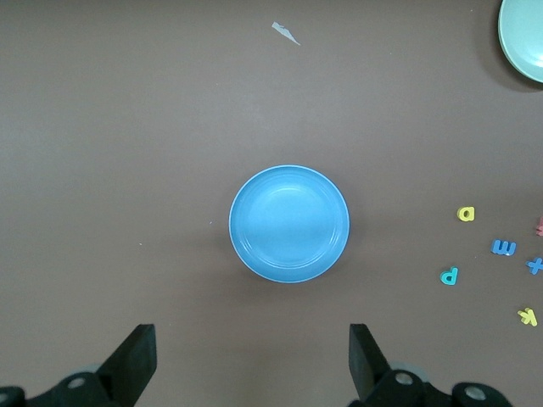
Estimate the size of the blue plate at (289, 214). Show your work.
Physical span: about 19.7 cm
Edge pixels: (229, 224), (349, 224)
Apparent span = 349 - 229 = 120 px
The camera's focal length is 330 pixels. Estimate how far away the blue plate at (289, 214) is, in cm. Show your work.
Distance = focal length * physical span / apparent span = 330 * 19.7 / 120 = 54.2 cm
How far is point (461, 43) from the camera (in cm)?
51.9
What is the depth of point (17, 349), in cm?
60.4
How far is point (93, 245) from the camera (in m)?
0.575
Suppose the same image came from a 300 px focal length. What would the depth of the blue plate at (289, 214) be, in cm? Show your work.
Distance = focal length * physical span / apparent span = 300 * 19.7 / 120 = 49.2 cm
